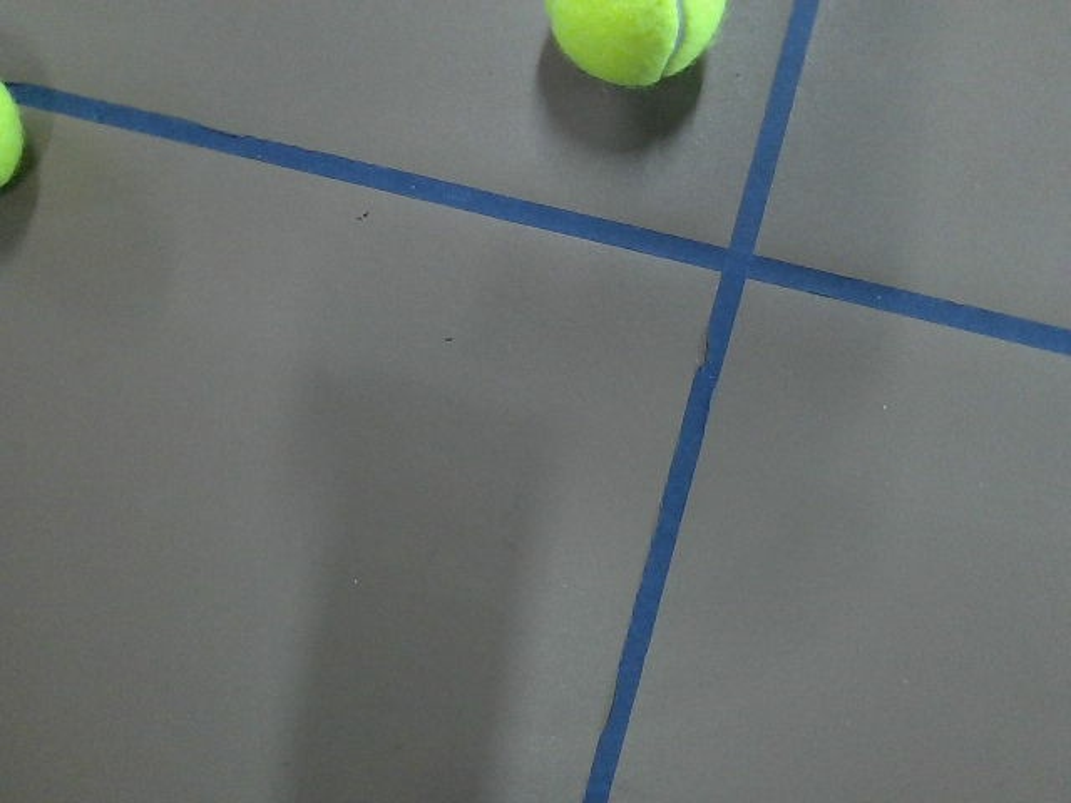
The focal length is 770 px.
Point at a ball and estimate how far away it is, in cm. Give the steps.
Location: (630, 42)
Endpoints: (559, 43), (708, 43)
Apparent size = 708 - 559 = 149 px
Real size: about 5.5 cm
Distance from the camera = focal length * real size / apparent size = 770 * 5.5 / 149 = 28.4 cm
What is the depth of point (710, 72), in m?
0.321
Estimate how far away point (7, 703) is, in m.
0.348
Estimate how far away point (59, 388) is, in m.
0.344
